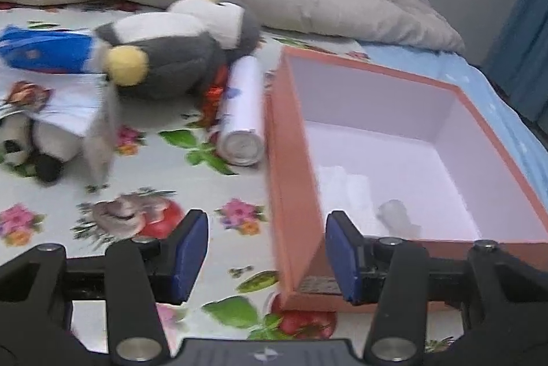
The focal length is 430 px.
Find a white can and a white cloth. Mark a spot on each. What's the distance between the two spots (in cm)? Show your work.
White can: at (240, 110), depth ≈ 56.7 cm
White cloth: at (344, 191), depth ≈ 55.6 cm
Gap across the image ≈ 17.2 cm
Depth gap = 56.7 − 55.6 = 1.1 cm
Straight-line distance = √(gap across the image² + depth gap²) = √(17.2² + 1.1²) = 17.2 cm
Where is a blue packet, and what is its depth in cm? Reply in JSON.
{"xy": [44, 52], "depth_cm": 46.7}
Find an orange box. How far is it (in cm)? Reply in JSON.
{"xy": [289, 156], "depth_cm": 46.6}
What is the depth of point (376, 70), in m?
0.641
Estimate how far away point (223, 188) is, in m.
0.521
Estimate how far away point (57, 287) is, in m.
0.077
